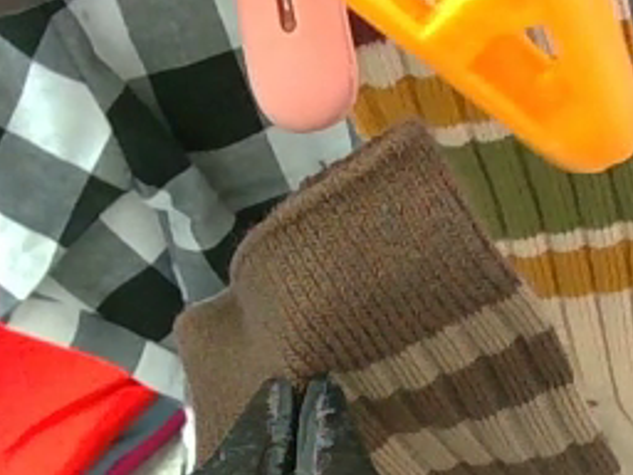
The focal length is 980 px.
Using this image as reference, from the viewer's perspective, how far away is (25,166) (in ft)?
1.34

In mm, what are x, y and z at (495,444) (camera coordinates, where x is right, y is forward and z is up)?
(28, 150, -32)

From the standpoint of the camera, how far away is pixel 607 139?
11.1 centimetres

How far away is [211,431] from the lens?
0.511 ft

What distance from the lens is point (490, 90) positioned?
0.363ft

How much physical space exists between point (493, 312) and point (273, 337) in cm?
3.3

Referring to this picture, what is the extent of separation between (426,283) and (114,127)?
28.4 cm

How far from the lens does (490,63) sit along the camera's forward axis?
0.11m

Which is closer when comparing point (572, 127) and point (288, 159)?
point (572, 127)

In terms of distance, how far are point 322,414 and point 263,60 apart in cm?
5.1

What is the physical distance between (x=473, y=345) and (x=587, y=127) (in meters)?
0.04

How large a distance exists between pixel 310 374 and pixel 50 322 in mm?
348

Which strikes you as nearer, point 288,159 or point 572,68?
point 572,68

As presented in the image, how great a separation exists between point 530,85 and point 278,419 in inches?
2.03

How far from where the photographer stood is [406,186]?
0.465 ft

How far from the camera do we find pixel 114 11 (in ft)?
1.38

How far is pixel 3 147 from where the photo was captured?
1.331 feet

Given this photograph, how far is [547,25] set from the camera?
0.342 ft

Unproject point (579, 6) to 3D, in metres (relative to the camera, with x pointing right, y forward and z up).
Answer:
(0.027, 0.102, 0.024)

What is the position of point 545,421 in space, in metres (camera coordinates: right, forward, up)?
(0.035, 0.148, -0.028)
